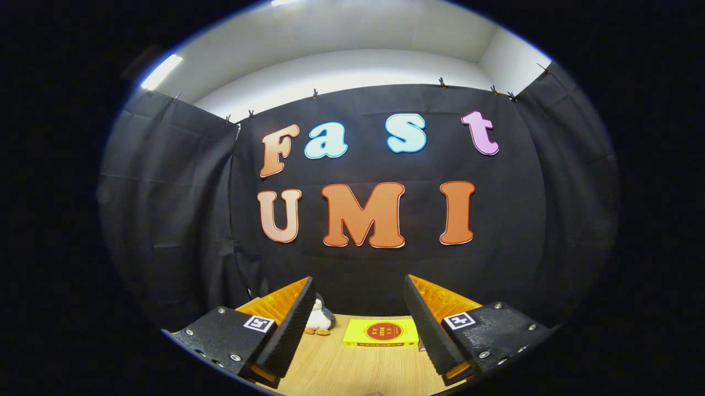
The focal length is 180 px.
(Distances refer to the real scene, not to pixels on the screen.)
point-to-point distance the spot at (379, 185)–the spot at (310, 90): 887 millimeters
nearer the camera, the spot at (310, 90) or the spot at (405, 190): The spot at (405, 190)
the spot at (379, 185) range from camera: 732 millimeters
the spot at (407, 93) depth value: 725 millimeters
the spot at (482, 98) distance from lens: 626 millimeters
the spot at (296, 104) depth: 885 millimeters
